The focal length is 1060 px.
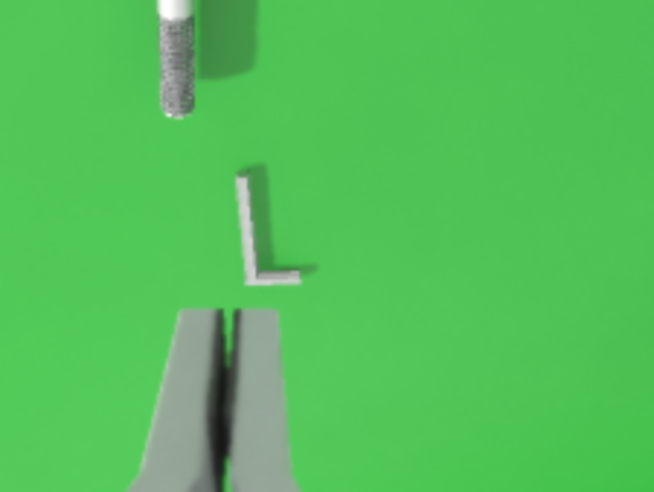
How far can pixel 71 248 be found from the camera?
0.279m

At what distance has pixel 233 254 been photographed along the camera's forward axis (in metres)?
0.282

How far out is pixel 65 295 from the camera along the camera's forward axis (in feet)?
0.954

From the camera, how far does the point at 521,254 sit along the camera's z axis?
0.285m

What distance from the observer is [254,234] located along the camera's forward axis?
27.4cm

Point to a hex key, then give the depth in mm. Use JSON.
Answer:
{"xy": [251, 240], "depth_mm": 274}

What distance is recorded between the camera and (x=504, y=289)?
0.964ft
